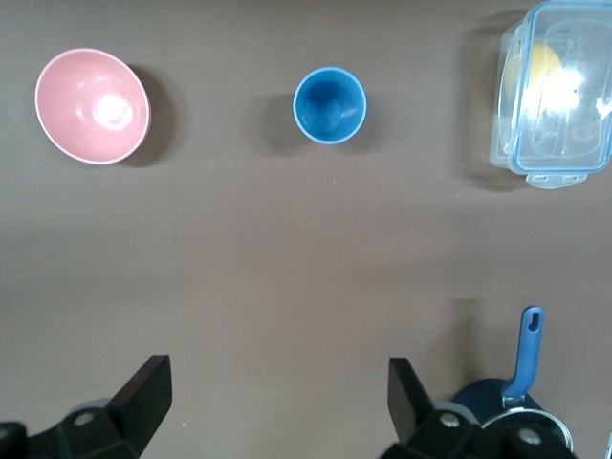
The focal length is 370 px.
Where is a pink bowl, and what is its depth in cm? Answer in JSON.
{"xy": [92, 102], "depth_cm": 48.7}
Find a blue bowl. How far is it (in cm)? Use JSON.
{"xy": [330, 104], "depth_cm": 51.5}
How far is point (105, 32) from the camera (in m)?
0.482
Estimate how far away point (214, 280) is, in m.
0.567
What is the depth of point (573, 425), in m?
0.667
